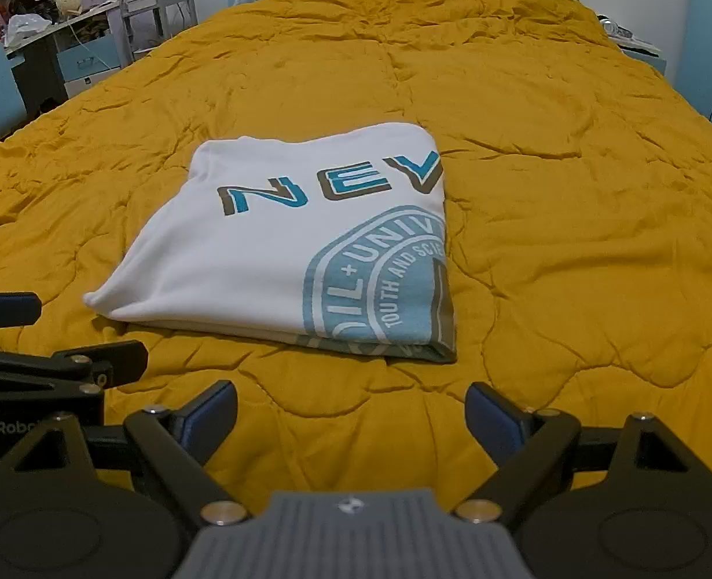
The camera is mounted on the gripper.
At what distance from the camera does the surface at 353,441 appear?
The surface at 353,441 sits about 21.8 cm away.

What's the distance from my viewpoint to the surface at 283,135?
Looks like 50.6 cm.

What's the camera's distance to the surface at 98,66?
163.8 cm from the camera.

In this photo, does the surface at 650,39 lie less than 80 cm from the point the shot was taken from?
No.

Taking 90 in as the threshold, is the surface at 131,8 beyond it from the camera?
No.

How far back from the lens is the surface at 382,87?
The surface at 382,87 sits about 62.6 cm away.

